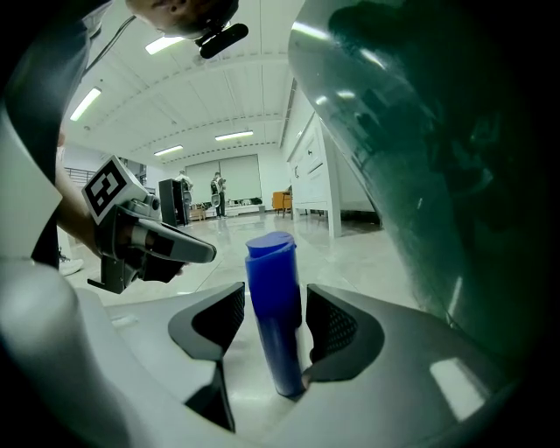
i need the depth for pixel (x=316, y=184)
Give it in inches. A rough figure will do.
The camera is 33 in from pixel (x=316, y=184).
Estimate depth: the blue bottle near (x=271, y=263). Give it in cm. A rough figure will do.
Roughly 8 cm.
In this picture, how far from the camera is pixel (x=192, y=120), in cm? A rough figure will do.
Estimated at 269 cm.
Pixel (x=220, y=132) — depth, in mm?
Roughly 3420 mm from the viewpoint.
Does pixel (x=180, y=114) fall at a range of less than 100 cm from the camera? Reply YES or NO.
NO
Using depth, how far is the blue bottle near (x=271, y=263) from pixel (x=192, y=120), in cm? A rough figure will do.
That's roughly 447 cm.
